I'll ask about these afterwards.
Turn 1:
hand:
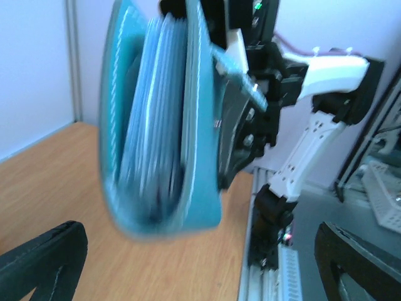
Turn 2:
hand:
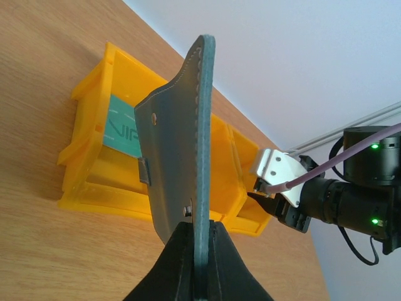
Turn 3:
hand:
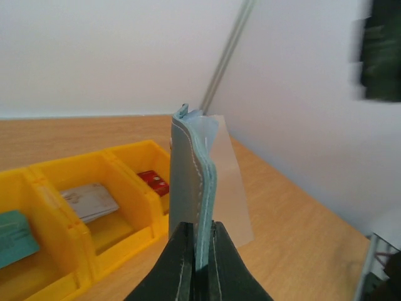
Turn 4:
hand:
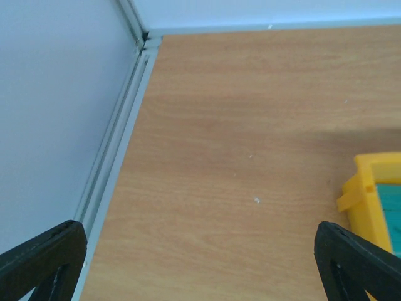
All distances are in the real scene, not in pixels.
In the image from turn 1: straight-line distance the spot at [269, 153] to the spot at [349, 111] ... 42.7 cm
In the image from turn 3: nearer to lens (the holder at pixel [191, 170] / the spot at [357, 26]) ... the holder at pixel [191, 170]
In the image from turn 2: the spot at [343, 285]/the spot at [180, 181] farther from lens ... the spot at [343, 285]
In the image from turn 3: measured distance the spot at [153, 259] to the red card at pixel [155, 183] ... 15.0 cm
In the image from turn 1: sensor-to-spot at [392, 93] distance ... 65.5 cm
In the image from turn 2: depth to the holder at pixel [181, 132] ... 10.6 cm
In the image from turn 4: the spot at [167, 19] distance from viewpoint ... 49.2 cm
